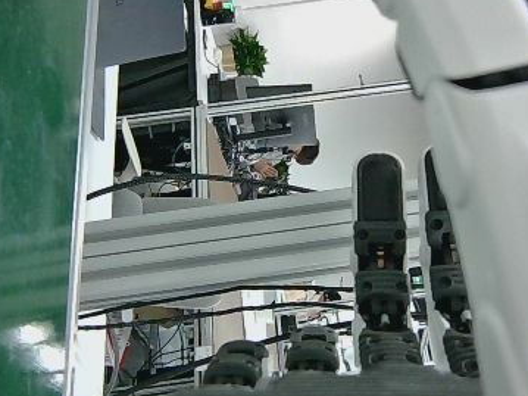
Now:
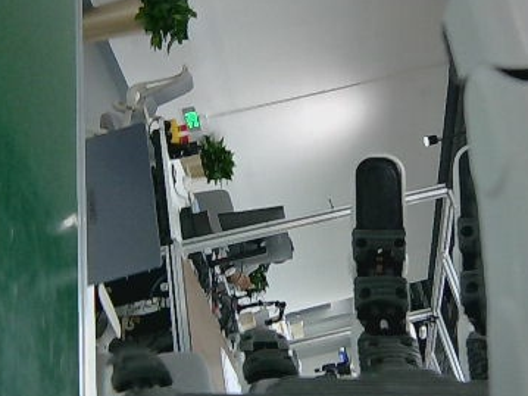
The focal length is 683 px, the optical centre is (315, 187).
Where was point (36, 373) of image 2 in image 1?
out of view
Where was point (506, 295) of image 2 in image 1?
on the gripper
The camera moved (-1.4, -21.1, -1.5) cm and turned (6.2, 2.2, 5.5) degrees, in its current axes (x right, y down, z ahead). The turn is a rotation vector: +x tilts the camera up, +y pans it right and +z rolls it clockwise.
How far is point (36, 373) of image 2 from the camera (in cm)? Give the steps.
Same point in image 1: out of view, so can't triangulate
Depth ~ 38.9 cm
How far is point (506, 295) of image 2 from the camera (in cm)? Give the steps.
Same point in image 1: it moves with the camera, so can't triangulate
Depth ~ 8.9 cm
